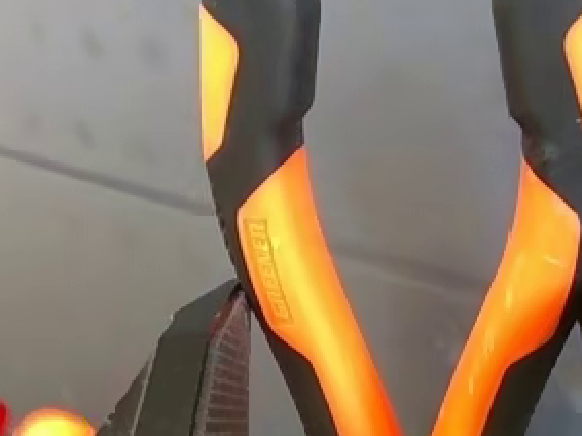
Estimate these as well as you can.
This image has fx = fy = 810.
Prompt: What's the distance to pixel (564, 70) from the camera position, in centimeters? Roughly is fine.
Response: Roughly 11 centimeters.

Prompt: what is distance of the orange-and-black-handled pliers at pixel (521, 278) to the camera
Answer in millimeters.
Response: Depth: 118 millimeters.

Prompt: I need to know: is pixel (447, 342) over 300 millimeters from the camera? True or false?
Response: False.

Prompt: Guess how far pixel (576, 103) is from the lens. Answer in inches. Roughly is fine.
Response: 4 inches or so.

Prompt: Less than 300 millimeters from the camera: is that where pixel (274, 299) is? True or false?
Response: True.

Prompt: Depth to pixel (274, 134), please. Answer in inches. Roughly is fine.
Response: Its depth is about 5 inches.

